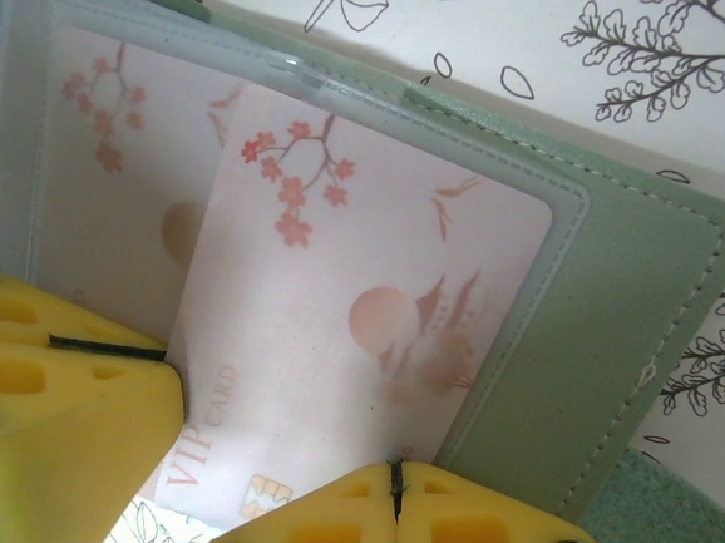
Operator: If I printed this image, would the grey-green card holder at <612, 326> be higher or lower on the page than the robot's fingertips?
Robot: In the image, the grey-green card holder at <612, 326> appears higher than the robot's fingertips.
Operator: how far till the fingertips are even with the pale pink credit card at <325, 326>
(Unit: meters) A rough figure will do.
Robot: It's 0.01 meters.
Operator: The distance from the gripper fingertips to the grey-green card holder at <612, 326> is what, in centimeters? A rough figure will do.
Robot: About 5 centimeters from the grey-green card holder at <612, 326>.
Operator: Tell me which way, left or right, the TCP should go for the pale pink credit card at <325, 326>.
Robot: The pale pink credit card at <325, 326>? left.
